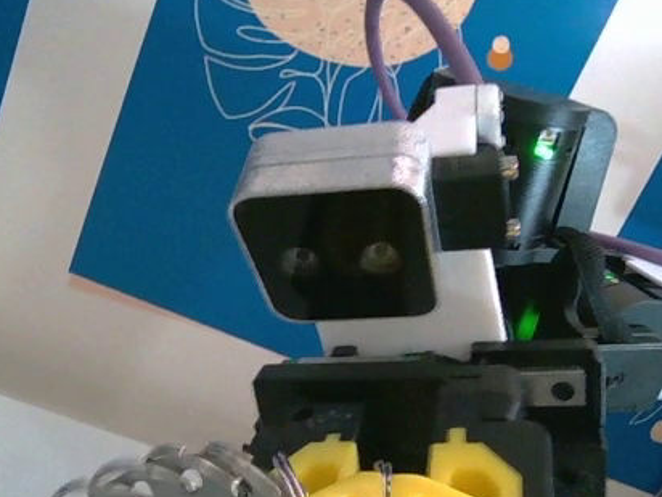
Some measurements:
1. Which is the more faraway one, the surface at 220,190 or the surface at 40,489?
The surface at 220,190.
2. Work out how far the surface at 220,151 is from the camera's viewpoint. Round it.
About 67cm.
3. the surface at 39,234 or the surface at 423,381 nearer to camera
The surface at 423,381.
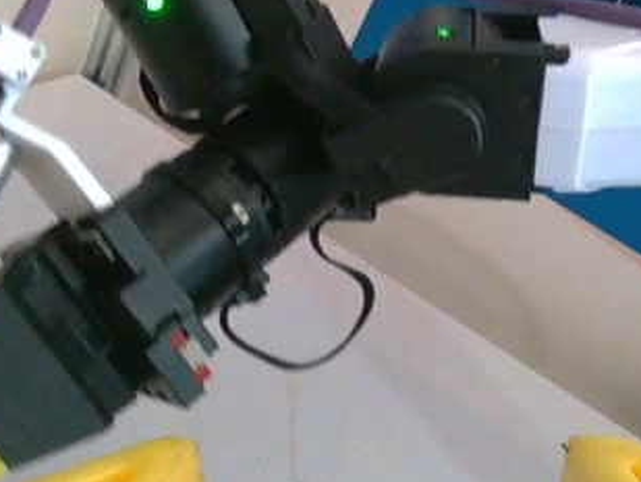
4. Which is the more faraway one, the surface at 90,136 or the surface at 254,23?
The surface at 90,136.
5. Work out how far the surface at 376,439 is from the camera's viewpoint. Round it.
About 60cm.
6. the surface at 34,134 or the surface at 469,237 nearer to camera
The surface at 34,134.
